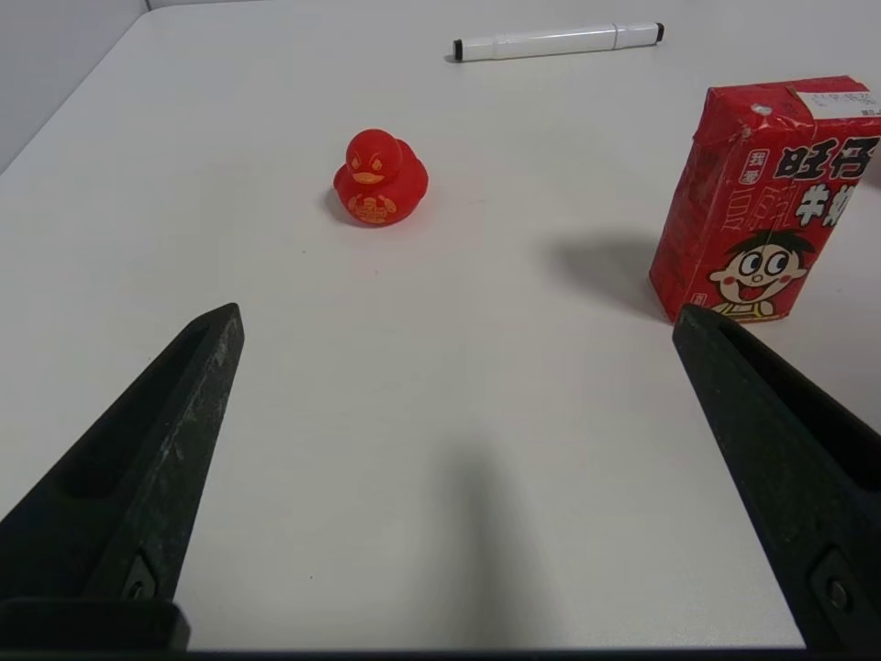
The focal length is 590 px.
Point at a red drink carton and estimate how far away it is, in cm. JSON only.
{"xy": [763, 197], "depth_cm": 22.8}
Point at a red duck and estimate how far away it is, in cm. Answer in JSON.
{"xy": [380, 180], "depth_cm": 32.6}
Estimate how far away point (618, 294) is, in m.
0.297
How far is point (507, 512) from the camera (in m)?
0.224
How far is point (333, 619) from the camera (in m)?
0.203
